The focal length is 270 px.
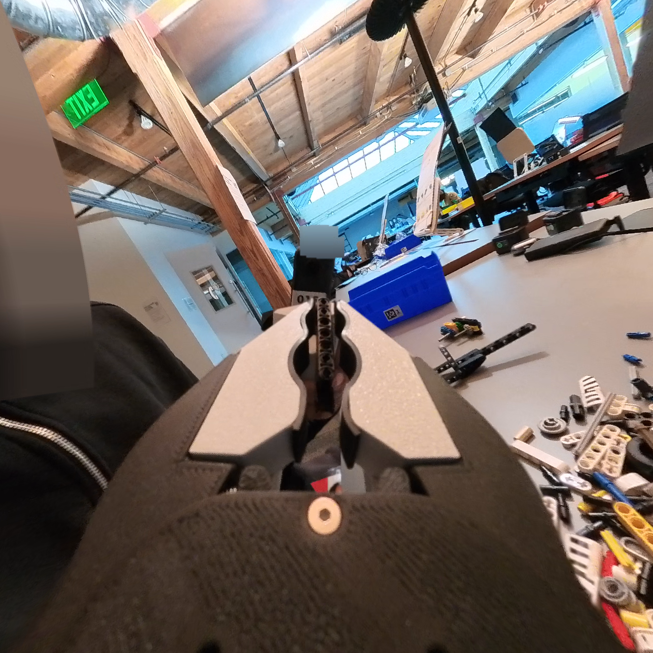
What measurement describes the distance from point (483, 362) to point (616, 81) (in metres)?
8.010

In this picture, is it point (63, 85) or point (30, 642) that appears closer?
point (30, 642)

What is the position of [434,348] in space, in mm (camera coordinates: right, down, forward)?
(181, 37, 457)

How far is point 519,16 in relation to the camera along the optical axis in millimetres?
4795

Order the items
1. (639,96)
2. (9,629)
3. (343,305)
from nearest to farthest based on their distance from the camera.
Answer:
1. (343,305)
2. (9,629)
3. (639,96)

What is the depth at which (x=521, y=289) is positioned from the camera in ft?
1.633

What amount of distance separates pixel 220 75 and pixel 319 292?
8.427ft

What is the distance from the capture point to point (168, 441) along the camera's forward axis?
66 mm

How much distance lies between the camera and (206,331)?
4417 mm

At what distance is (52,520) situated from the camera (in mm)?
183

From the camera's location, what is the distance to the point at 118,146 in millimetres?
3355

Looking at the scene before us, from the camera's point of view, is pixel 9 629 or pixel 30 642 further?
pixel 9 629

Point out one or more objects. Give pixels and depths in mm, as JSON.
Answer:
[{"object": "black holed beam", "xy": [325, 339], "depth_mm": 125}, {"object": "small multicoloured assembly", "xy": [459, 327], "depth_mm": 444}, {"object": "black beam assembly", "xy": [470, 360], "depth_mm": 338}]

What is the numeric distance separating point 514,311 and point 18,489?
22.69 inches

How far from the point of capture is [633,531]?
137mm

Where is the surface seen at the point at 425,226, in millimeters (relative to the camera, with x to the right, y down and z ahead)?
(480, -483, 1326)

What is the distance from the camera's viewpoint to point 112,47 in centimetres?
186.1

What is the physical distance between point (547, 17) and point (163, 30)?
655.6 cm
